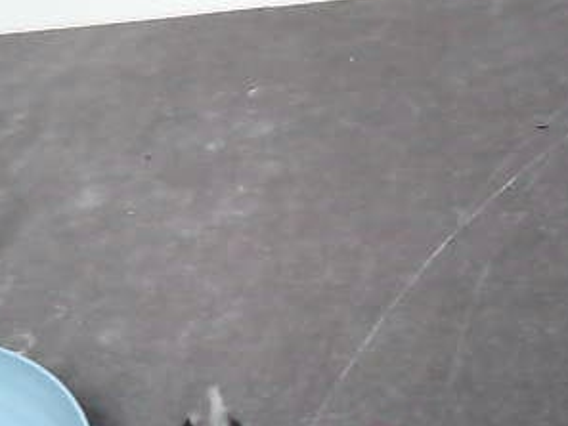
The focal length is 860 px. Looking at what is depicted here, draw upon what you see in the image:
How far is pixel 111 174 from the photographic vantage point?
502 mm

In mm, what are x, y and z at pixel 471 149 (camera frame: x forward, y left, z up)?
(478, -100, 33)

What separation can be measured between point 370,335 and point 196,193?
160 millimetres

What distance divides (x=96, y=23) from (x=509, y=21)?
35.4 cm

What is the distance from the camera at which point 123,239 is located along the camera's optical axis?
43.3 centimetres

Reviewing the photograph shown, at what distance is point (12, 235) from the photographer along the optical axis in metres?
0.449

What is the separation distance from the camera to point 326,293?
0.374 m

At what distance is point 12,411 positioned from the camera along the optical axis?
0.309m

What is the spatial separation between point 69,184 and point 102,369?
0.180m

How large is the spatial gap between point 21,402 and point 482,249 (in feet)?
0.687

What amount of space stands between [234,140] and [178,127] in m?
0.047

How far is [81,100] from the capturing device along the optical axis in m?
0.612

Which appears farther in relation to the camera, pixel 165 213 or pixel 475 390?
pixel 165 213

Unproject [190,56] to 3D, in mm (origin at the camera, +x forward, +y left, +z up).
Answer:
(669, 72, 120)

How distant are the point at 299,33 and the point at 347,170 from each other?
0.244 metres

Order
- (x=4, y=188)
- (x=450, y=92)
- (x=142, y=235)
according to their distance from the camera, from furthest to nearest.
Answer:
1. (x=450, y=92)
2. (x=4, y=188)
3. (x=142, y=235)

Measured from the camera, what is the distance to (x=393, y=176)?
1.515 ft

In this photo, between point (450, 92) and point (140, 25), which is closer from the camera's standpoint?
point (450, 92)

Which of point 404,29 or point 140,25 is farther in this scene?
point 140,25

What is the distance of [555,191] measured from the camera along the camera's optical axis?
429 mm

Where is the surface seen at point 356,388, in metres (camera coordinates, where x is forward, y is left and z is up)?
(0.319, -0.027, -0.065)

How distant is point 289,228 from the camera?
427 millimetres

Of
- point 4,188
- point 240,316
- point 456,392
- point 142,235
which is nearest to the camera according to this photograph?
point 456,392
